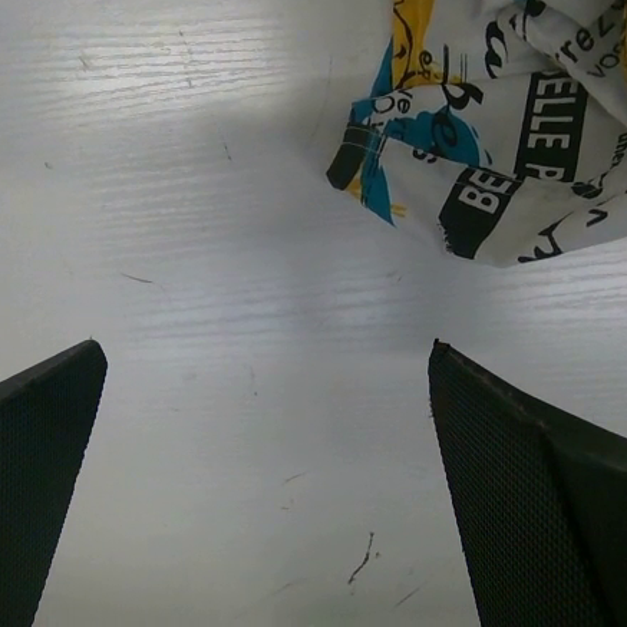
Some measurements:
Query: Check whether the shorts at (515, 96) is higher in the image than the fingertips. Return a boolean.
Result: True.
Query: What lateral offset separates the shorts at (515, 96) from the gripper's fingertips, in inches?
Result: I'd say 3.5 inches right.
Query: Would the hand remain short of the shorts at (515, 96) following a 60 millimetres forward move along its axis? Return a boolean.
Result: True
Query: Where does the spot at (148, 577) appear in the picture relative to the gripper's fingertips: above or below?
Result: In the picture, the spot at (148, 577) is below the gripper's fingertips.
